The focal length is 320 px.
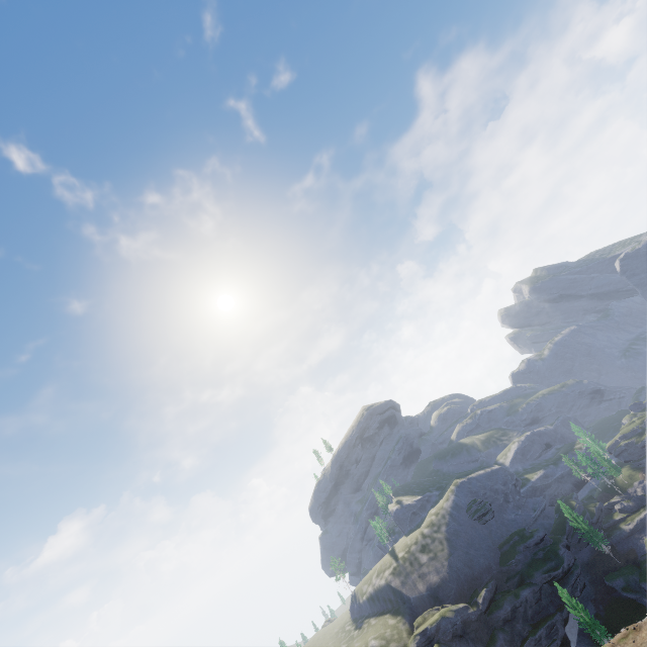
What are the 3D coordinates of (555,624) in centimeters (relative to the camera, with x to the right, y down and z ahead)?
(4841, 6275, 6750)

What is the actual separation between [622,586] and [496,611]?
27520 millimetres

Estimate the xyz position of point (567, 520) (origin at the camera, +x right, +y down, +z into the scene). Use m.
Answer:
(60.09, 48.40, 79.62)

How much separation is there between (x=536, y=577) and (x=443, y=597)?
21664mm

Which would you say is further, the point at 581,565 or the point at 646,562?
the point at 581,565

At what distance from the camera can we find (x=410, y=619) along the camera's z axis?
78125 mm

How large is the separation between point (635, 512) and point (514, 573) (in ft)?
111

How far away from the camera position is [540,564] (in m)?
75.6

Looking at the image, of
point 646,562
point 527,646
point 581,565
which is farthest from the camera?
point 581,565

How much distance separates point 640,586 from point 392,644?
54.1 m

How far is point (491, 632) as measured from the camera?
69562 millimetres

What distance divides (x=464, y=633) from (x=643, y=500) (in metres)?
54.9

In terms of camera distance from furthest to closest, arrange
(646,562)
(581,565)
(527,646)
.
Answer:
(581,565) → (646,562) → (527,646)

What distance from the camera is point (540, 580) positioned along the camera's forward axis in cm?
7338

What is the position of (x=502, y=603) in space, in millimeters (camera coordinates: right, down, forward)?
(39521, 61564, 71250)

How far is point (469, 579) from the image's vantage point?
7944 centimetres

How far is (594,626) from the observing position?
60.3m

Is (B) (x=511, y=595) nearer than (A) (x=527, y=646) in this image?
No

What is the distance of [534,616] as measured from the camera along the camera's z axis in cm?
6988

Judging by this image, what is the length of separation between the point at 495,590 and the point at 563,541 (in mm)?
20492

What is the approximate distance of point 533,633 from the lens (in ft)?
219

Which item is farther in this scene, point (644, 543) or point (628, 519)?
point (628, 519)

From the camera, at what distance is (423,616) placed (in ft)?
243
